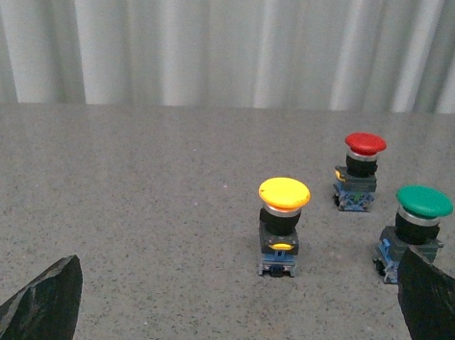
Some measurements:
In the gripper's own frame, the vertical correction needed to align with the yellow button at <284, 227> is 10.6 centimetres down.
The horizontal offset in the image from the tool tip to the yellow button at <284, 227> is 5.7 centimetres right.
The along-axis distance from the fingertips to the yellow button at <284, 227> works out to 16.1 centimetres.
